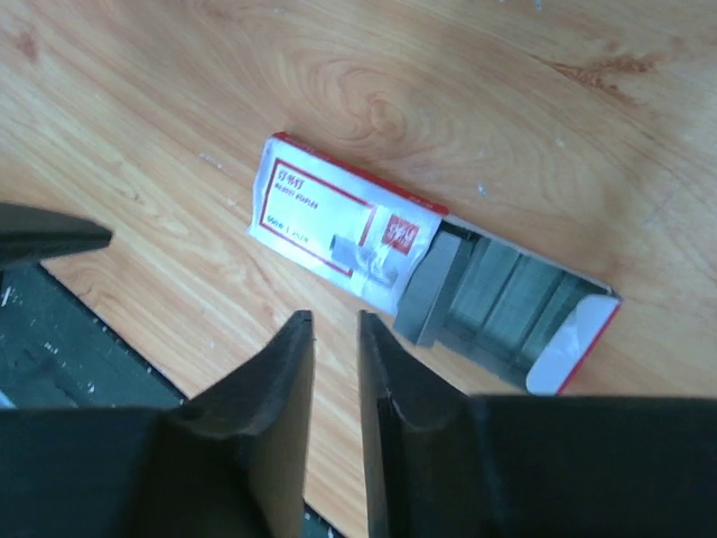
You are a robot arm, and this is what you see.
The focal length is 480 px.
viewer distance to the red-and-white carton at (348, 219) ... 15.9 centimeters.
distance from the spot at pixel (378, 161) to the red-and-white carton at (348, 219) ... 2.2 centimeters.
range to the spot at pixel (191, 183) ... 20.4 centimeters.
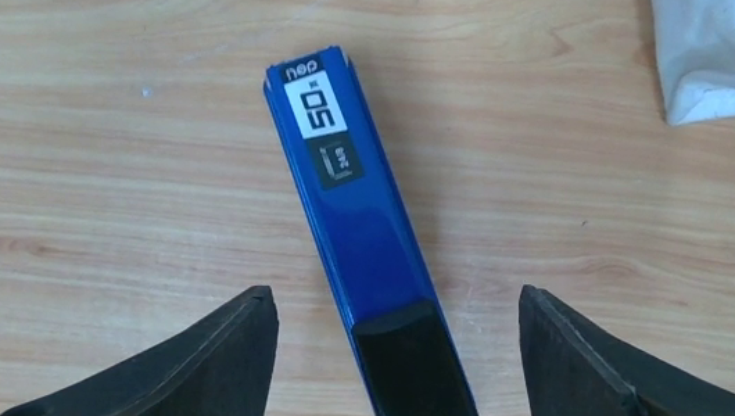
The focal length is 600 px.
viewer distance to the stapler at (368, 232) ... 17.1 centimeters.
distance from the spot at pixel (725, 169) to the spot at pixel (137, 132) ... 21.8 centimeters.
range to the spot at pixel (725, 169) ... 22.2 centimeters.
